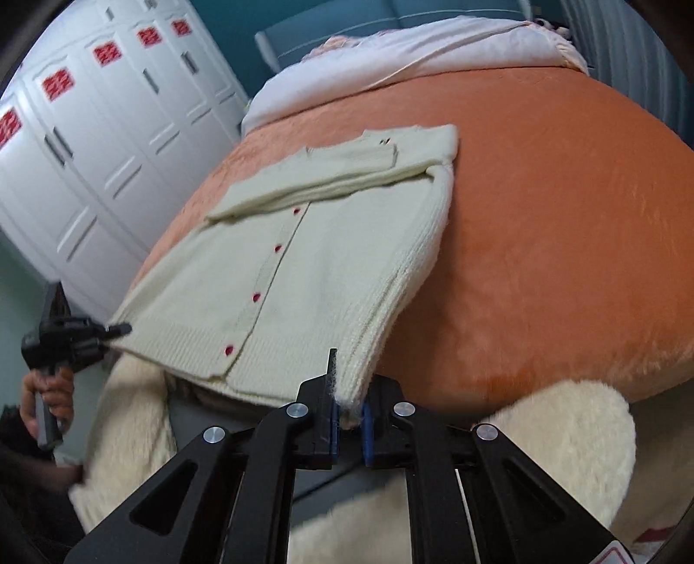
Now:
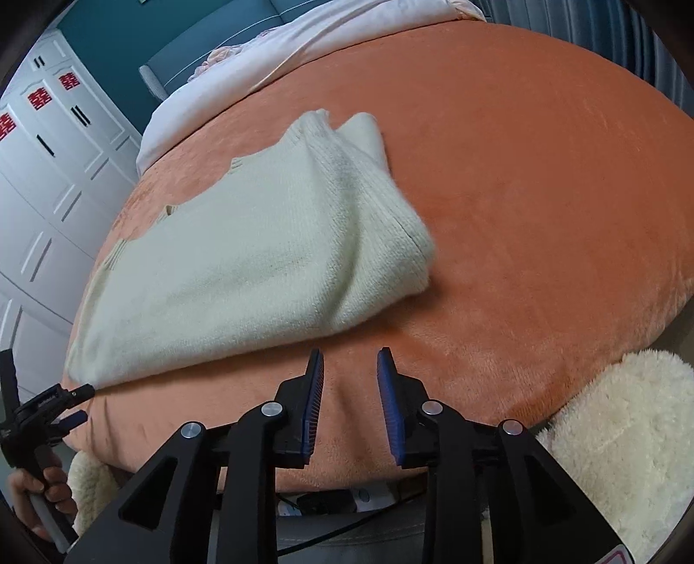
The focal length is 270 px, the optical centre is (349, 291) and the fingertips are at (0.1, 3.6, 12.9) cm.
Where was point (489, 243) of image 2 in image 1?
[509, 276]
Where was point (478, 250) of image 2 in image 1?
[500, 279]
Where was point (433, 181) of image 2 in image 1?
[488, 225]
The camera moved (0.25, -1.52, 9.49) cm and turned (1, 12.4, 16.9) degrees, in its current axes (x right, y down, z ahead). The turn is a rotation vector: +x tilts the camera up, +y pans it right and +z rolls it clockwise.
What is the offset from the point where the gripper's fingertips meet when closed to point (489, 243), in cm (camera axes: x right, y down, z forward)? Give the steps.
Match in image 1: (509, 276)
Lens distortion: too large to triangulate
Depth by eye: about 14.4 cm
Right of the camera: about 8.4 cm
Down from the camera: about -2.9 cm
From the fingertips = (right, down, depth) - fingertips = (8.4, -2.9, 14.4) - (0.1, 3.6, 12.9) = (8.3, -6.5, 1.5) cm
Between the fingers? no
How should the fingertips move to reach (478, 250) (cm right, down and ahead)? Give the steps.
Match in image 1: (500, 279)
Lens distortion: too large to triangulate
Depth by eye: about 14.5 cm
Right of the camera: about 7.6 cm
Down from the camera: about -2.4 cm
From the fingertips = (right, down, depth) - fingertips = (7.6, -2.4, 14.5) - (0.1, 3.6, 12.9) = (7.5, -6.0, 1.6) cm
Between the fingers? no
